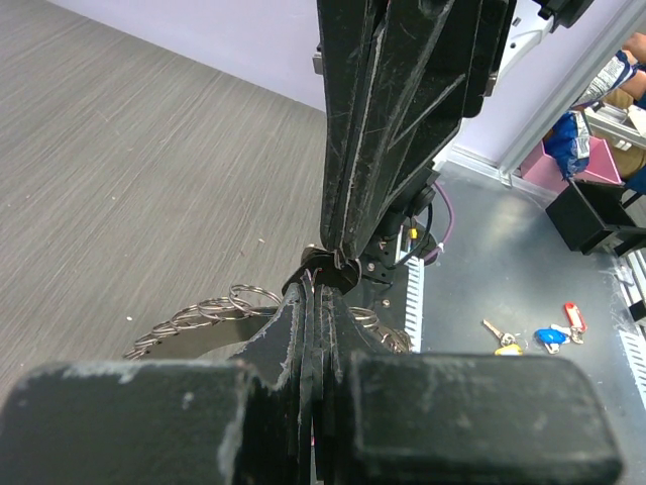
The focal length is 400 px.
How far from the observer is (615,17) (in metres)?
0.591

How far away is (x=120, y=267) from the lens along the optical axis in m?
0.442

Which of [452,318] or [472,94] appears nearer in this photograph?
[472,94]

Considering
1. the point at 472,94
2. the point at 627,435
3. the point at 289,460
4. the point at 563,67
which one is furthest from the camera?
the point at 563,67

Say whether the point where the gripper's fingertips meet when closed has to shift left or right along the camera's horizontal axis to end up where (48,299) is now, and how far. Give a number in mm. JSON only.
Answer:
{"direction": "left", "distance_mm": 275}

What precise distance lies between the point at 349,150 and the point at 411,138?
0.132 feet

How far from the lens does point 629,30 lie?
23.17 inches

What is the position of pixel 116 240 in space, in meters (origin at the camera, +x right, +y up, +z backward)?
(-0.242, 0.004, -0.460)

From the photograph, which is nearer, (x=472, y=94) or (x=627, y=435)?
(x=472, y=94)

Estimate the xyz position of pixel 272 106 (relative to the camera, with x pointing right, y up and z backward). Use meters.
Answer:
(-0.095, 0.252, -0.722)

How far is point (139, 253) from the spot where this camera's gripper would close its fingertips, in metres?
0.375

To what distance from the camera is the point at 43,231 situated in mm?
440

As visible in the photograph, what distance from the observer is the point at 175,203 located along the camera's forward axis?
1.705 feet

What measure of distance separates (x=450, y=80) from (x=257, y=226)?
1.370 feet

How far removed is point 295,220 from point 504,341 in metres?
0.331

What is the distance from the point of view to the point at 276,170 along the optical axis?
618mm

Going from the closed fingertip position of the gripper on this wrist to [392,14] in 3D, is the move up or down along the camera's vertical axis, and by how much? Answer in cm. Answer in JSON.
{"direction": "up", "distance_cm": 8.3}

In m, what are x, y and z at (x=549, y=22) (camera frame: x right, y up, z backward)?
(0.229, 0.225, -0.397)

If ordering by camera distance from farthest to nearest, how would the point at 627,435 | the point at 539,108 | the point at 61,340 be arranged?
the point at 539,108 → the point at 627,435 → the point at 61,340

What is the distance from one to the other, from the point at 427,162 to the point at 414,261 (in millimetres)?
441

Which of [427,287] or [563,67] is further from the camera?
[563,67]

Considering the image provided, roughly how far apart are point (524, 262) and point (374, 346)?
0.650 meters

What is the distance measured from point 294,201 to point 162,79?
336 mm

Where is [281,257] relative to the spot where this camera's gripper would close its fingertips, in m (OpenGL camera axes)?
(-0.052, 0.002, -0.368)

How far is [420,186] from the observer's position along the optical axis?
480mm

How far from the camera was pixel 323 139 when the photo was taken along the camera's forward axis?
704 mm

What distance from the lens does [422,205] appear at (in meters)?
0.498
